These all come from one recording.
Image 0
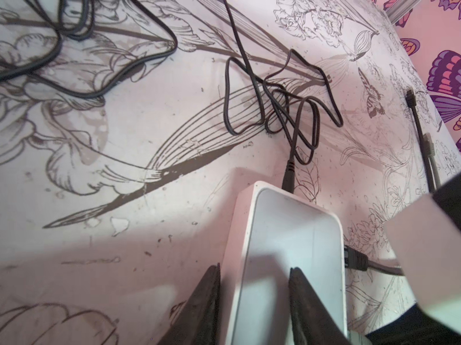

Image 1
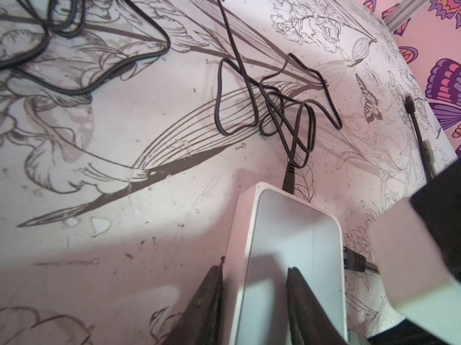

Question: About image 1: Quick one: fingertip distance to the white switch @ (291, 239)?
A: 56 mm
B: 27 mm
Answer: B

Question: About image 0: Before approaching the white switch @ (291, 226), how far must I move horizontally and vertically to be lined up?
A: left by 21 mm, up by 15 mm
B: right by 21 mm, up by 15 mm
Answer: B

